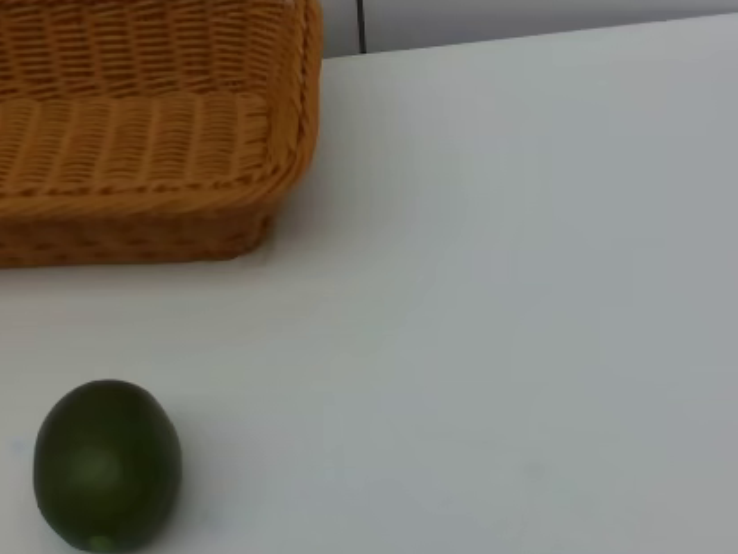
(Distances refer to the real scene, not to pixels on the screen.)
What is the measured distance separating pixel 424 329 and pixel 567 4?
0.282 m

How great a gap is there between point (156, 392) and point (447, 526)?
151mm

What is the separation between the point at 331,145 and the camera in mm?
617

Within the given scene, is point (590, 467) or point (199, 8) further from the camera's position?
point (199, 8)

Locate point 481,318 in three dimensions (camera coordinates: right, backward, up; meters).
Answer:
(0.053, -0.510, -0.020)

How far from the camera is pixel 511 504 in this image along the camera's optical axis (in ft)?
1.422

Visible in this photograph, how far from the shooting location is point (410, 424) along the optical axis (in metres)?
0.467

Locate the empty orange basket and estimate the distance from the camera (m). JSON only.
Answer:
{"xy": [40, 129], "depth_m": 0.641}

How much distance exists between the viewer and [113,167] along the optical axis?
0.611m

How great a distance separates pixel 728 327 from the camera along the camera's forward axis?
496mm

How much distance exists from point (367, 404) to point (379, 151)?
184mm

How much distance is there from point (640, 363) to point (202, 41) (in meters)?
0.316

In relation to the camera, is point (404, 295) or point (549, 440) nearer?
point (549, 440)

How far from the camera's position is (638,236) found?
0.544 m

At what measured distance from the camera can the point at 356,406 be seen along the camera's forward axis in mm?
476

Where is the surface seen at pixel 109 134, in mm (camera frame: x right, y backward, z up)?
(-152, -633, 83)

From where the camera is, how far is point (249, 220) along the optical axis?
1.709ft

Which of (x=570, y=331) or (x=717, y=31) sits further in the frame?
(x=717, y=31)

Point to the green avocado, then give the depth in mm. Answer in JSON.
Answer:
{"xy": [106, 463], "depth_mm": 401}
